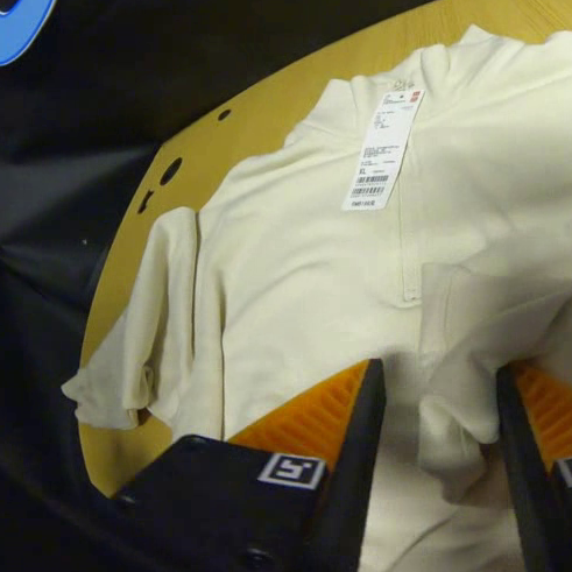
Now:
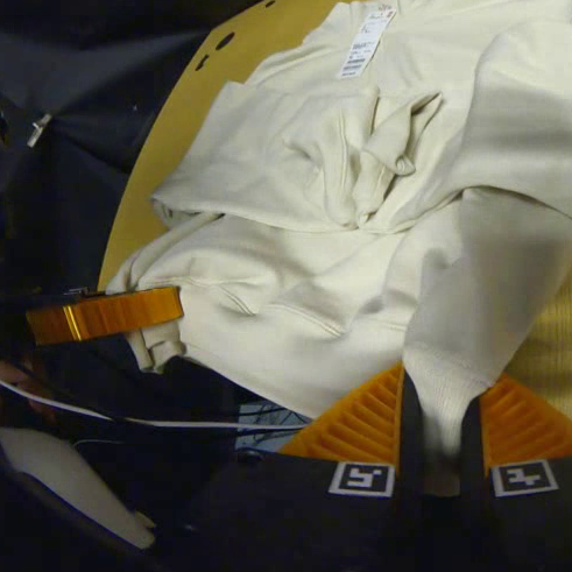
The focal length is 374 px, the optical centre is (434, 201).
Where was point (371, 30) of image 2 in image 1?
[389, 125]
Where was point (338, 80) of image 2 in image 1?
[348, 214]
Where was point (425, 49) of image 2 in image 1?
[492, 158]
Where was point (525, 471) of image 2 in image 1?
on the gripper
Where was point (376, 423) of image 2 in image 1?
on the gripper
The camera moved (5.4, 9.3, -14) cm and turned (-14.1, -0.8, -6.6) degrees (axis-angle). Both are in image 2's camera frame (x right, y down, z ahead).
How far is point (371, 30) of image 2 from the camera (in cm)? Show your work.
Same point in image 1: (389, 125)
Lens distortion: too large to triangulate
Depth ≈ 38.5 cm
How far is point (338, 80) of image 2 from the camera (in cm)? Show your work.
Same point in image 1: (348, 214)
Lens distortion: too large to triangulate
Depth ≈ 37.1 cm
